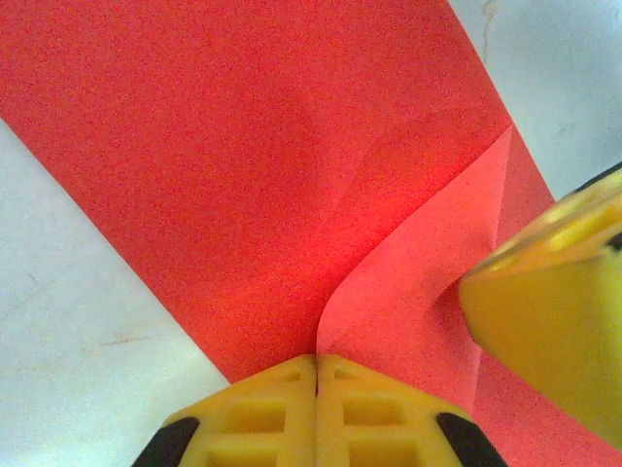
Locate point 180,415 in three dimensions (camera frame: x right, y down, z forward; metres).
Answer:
(-0.022, 0.031, 0.064)

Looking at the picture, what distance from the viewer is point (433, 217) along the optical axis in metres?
0.100

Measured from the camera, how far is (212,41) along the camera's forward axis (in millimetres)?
84

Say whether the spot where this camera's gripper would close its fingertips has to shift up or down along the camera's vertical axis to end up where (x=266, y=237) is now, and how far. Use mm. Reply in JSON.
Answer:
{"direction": "up", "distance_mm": 34}

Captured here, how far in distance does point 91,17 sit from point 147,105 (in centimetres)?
2.0

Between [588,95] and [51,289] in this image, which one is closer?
[51,289]

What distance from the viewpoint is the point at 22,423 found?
0.081 m

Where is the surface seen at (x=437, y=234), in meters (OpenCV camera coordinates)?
(0.033, 0.001, 0.101)

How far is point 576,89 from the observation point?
0.107 meters

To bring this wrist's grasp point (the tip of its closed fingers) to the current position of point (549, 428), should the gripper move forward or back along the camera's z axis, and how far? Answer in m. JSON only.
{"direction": "forward", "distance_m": 0.021}

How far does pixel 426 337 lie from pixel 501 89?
6.9 centimetres

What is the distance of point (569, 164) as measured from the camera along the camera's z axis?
0.109 m

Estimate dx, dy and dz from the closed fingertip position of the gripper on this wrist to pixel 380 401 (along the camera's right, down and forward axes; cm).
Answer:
(1.1, -0.4, -2.3)

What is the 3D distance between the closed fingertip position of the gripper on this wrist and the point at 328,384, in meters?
0.020

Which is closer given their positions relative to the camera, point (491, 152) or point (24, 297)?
point (24, 297)

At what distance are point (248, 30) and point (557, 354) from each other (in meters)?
0.088

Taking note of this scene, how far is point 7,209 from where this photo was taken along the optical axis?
77mm

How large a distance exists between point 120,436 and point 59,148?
65 mm

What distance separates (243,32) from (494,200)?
0.252ft

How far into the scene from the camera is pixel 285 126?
8.9 centimetres

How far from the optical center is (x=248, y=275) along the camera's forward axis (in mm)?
90

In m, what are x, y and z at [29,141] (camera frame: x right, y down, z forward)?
(-0.058, -0.019, 0.077)

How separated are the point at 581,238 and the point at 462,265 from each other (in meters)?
0.038

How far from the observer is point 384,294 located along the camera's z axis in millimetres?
97
